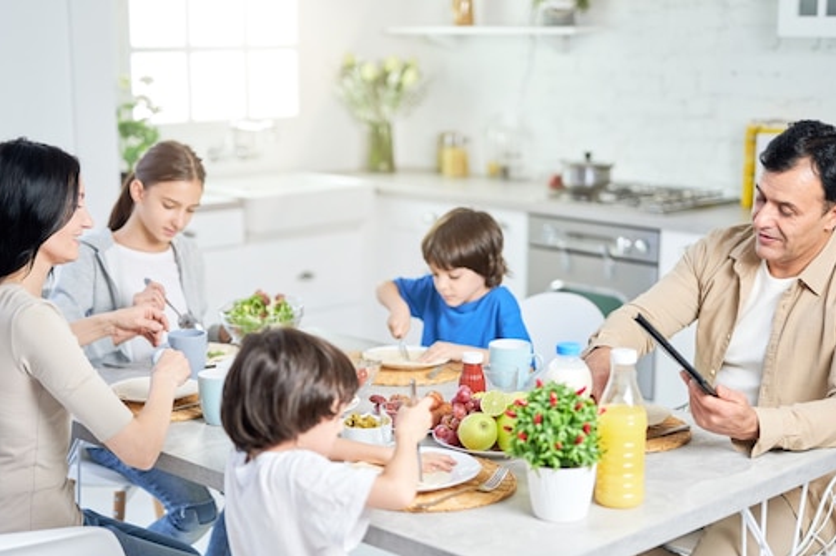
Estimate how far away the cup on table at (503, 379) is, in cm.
266.2
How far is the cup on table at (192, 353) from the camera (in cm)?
283.0
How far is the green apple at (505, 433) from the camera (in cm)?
240.8
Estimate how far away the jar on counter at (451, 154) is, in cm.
603.3
